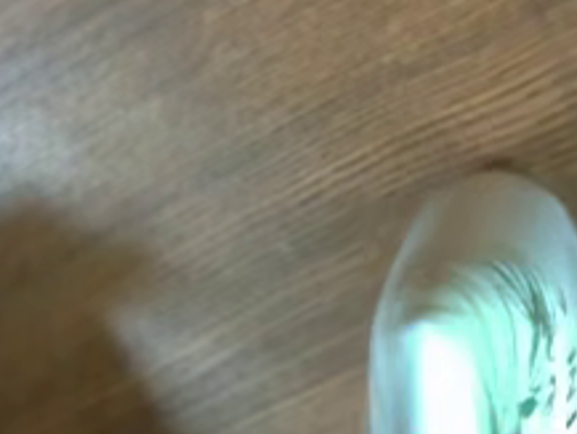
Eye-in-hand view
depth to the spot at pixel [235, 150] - 10.9 inches
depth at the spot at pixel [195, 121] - 11.0 inches
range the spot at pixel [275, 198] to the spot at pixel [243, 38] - 2.0 inches
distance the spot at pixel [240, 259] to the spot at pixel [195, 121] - 1.8 inches
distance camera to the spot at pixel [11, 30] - 11.4 inches
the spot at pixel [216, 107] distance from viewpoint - 10.9 inches
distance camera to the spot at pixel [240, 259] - 11.2 inches
